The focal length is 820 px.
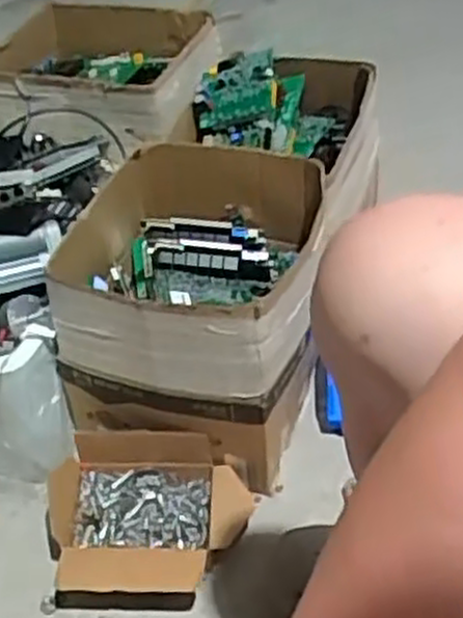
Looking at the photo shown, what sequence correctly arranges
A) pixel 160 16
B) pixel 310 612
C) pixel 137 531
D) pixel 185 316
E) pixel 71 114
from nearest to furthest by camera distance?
pixel 310 612
pixel 185 316
pixel 137 531
pixel 71 114
pixel 160 16

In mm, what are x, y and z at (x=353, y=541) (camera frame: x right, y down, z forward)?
(59, 114, 402)

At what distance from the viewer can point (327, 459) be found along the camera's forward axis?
0.984 meters

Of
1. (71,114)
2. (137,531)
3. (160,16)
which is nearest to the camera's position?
(137,531)

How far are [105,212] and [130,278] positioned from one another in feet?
0.369

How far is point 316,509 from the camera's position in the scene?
0.957m

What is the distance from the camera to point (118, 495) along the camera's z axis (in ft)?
3.051

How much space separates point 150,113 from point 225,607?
0.598 metres

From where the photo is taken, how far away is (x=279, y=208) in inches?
39.42

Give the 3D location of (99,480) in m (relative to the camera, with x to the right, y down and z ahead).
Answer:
(-0.154, 0.199, 0.942)

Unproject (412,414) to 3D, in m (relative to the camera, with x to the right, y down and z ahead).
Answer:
(0.086, 0.050, 0.391)

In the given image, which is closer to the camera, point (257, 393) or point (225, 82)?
point (257, 393)

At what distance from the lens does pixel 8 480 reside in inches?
39.14

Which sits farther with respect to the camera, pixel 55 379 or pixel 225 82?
pixel 225 82

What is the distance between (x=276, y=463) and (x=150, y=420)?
162mm

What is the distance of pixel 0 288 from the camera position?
2.960ft

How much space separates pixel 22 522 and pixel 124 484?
0.438 feet

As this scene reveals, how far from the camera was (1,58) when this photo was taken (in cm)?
111.6

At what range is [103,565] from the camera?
84.7 centimetres

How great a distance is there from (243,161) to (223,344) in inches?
10.33

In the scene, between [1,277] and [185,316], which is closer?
[185,316]

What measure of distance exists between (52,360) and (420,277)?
56.2cm

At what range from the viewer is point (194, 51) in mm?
1090
